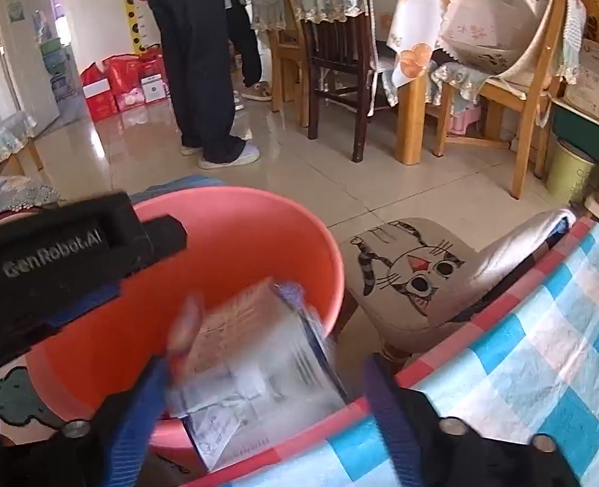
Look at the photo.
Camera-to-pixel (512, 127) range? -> around 148.5 cm
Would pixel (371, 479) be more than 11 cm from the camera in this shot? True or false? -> true
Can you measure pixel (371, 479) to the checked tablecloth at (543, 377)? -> around 14.9 cm
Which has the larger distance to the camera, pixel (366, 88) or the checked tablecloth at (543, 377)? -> pixel (366, 88)
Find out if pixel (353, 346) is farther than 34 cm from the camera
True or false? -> true
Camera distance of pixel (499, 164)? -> around 139.5 cm
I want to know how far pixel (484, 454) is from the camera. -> around 6.0 cm
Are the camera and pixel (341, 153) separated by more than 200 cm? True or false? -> false
